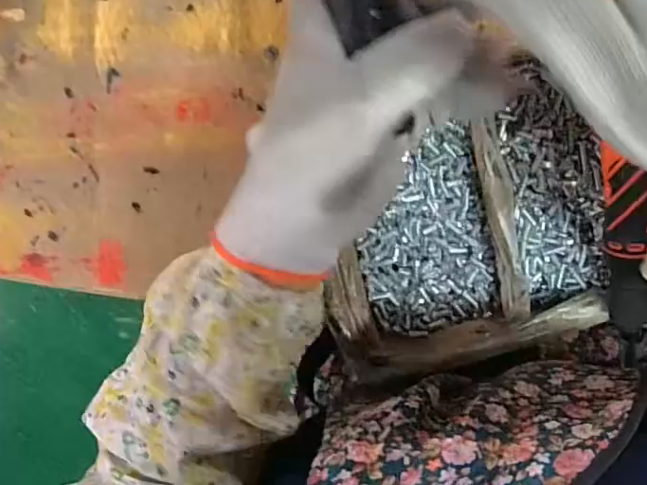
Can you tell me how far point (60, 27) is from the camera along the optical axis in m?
0.359

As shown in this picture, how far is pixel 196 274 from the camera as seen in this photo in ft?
0.902

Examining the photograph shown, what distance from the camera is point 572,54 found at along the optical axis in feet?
0.481

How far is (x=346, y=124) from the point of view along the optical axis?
233 millimetres

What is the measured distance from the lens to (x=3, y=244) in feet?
1.299

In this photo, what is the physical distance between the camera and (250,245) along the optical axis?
0.832 ft

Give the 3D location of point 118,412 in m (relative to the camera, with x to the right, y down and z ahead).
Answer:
(-0.111, 0.097, 0.301)

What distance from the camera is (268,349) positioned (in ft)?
0.918

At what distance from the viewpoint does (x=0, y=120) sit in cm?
37.5

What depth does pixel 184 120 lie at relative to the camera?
37.1cm
